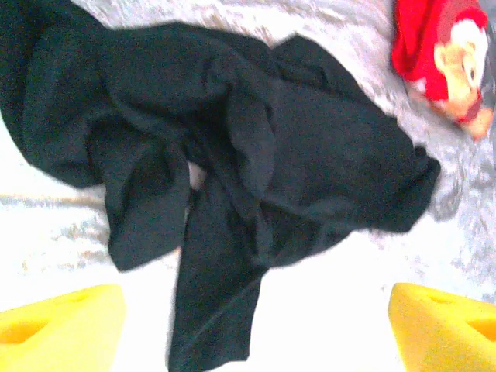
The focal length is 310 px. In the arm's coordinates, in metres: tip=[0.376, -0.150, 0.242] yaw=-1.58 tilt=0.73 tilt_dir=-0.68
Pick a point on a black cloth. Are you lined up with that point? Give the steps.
Black cloth: at (308, 166)
Going straight down, the gripper lands at: (146, 246)
Gap right in the picture ~ 0.193 m
Gap up in the picture ~ 0.089 m
Picture right, in the arm's axes = (cos(yaw), sin(yaw)) = (cos(-1.58), sin(-1.58)) = (-0.009, -1.000)
Picture up, in the arm's axes = (-sin(yaw), cos(yaw)) = (1.000, -0.009)
Move = gap right * picture right + gap up * picture up = 0.193 * (-0.009, -1.000) + 0.089 * (1.000, -0.009) = (0.087, -0.194) m
Goal = tip + move = (0.376, -0.150) + (0.087, -0.194) = (0.463, -0.344) m
Distance to move = sqrt(0.087**2 + (-0.194)**2) = 0.213 m
Lined up (within 0.02 m)? 0.213 >= 0.02, so no
